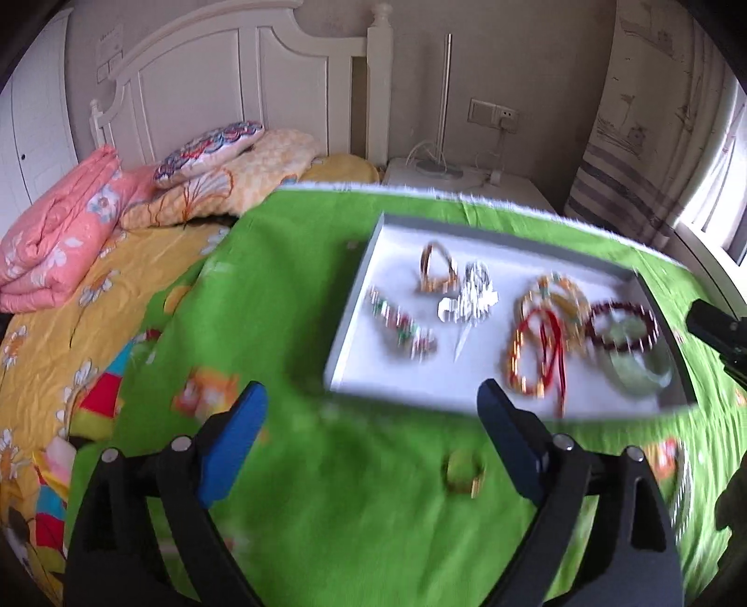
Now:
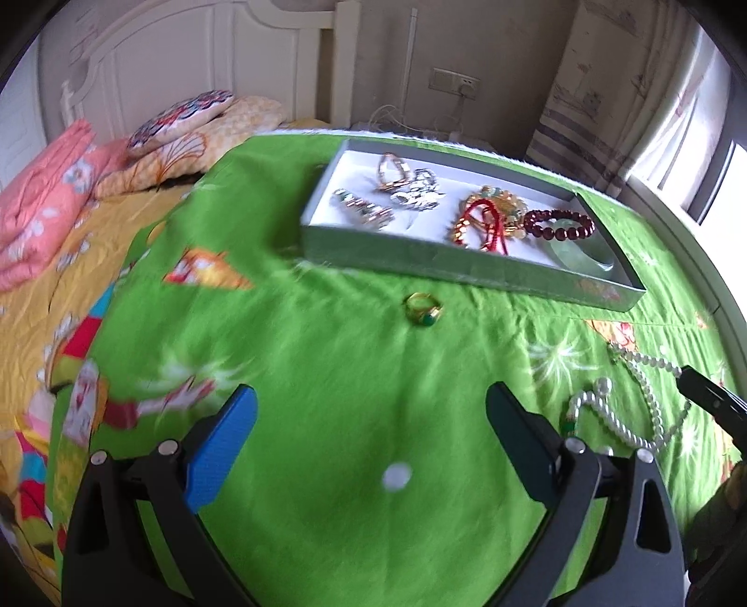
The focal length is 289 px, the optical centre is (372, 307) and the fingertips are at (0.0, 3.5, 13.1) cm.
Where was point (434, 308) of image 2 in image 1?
[475, 479]
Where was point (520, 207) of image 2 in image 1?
[582, 308]
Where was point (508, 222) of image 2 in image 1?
[569, 334]
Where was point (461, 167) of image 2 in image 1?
[515, 247]
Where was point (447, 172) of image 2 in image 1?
[500, 256]
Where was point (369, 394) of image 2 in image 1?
[391, 576]
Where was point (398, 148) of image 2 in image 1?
[444, 227]
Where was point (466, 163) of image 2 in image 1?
[521, 242]
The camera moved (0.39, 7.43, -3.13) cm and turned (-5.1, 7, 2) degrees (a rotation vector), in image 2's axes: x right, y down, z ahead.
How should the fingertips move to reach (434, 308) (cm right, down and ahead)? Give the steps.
In image 1: (475, 479)
Lens distortion: too large to triangulate
Depth ≈ 16.5 cm
Right of the camera = (x - centre x) * depth / focal length = (434 - 372) * 16.5 / 289 = 3.5 cm
Down from the camera = (y - centre y) * depth / focal length = (308 - 307) * 16.5 / 289 = 0.1 cm
Offset = (right, down, depth) - fingertips = (3.5, 0.1, 16.5) - (0.0, 3.5, 13.1) = (3.5, -3.4, 3.4) cm
Is that point where the fingertips would close? no
